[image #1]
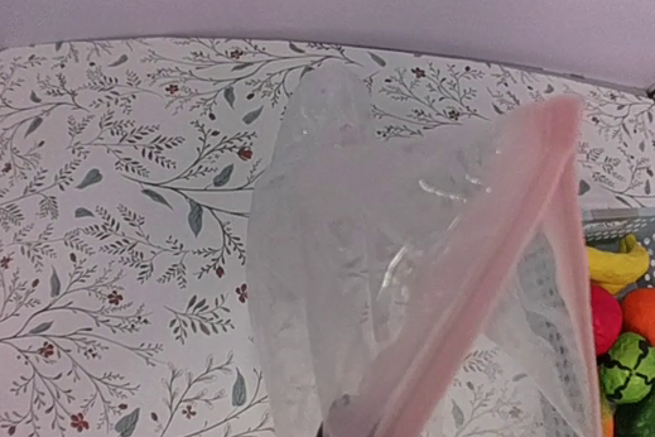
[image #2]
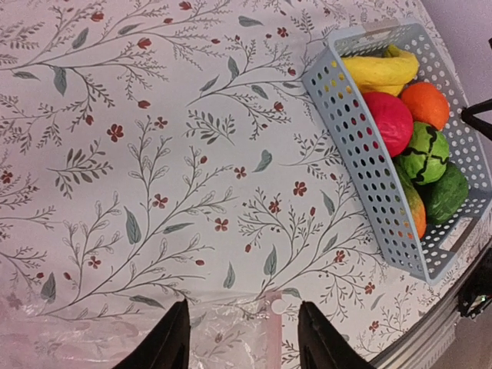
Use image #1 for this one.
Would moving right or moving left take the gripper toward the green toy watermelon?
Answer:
right
